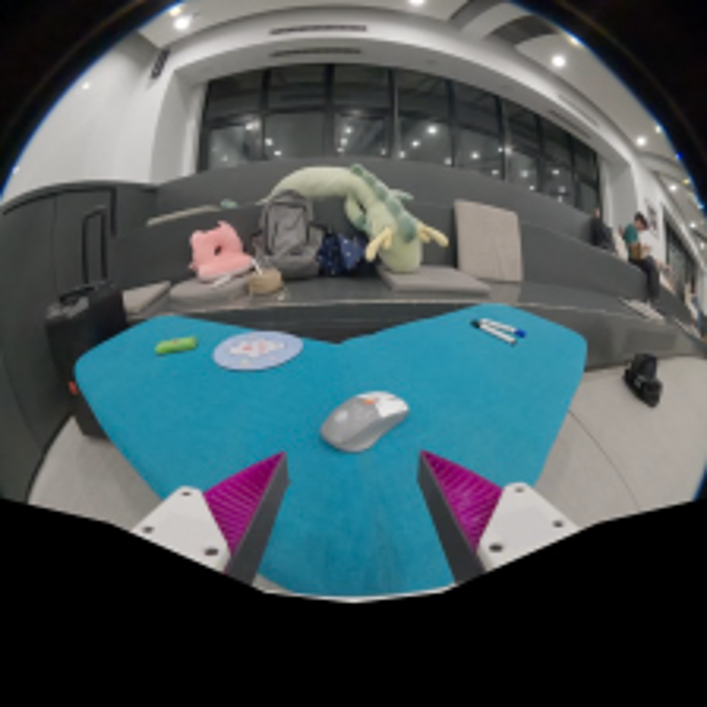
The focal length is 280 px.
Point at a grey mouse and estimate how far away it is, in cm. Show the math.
Location: (358, 424)
Edge pixels: (348, 402), (379, 438)
Apparent size = sqrt((379 - 348)^2 + (438 - 402)^2) = 48 px
Physical size ≈ 6.0 cm
Distance = focal length * physical size / apparent size = 280 * 6.0 / 48 = 35.0 cm
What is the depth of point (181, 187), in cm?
149.2
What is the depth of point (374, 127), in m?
2.204
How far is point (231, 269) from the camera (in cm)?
116.8
